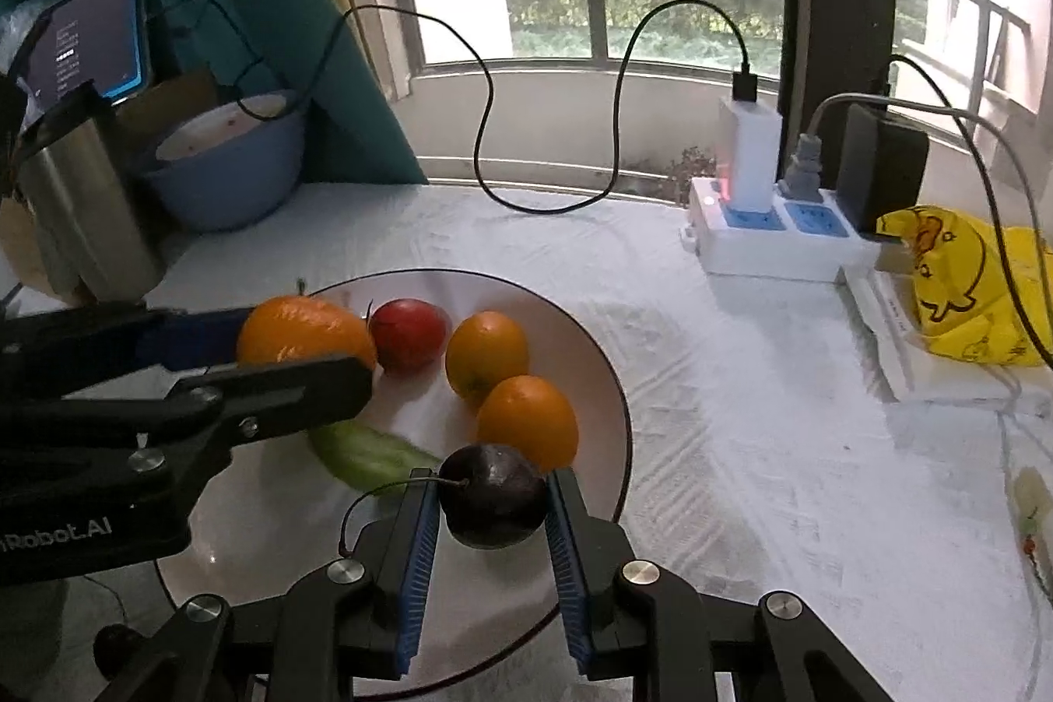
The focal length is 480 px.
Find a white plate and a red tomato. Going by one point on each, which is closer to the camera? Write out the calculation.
White plate: pixel (265, 522), depth: about 15.9 cm
Red tomato: pixel (408, 329), depth: about 18.9 cm
Comparison: 15.9 < 18.9
Closer to the camera: white plate
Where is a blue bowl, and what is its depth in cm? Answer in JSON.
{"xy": [226, 168], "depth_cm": 28.6}
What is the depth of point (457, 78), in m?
1.649
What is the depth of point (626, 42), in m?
1.422
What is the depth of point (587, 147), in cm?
165.2
